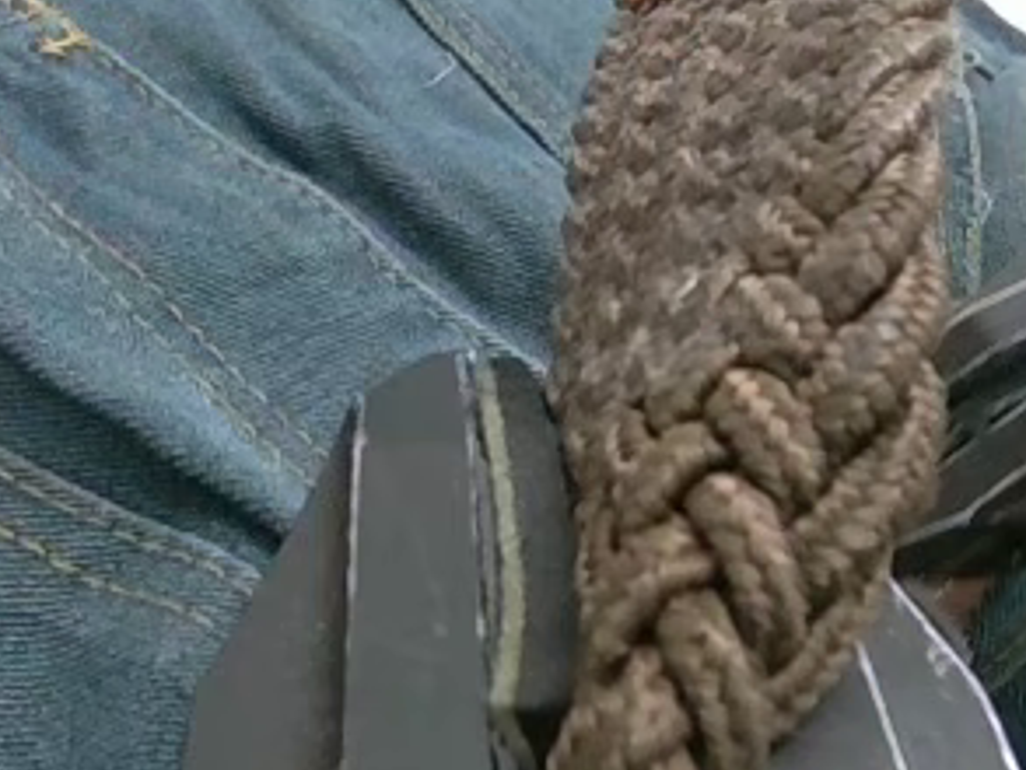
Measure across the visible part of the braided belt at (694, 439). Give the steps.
True size ≈ 1.9 cm
Opposite edges: (563, 428), (936, 461)
Size in the image = √((936 - 563)² + (461 - 428)²) = 374 px
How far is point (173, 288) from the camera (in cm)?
21.7
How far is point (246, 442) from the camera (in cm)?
19.7
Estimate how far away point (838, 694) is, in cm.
6.2
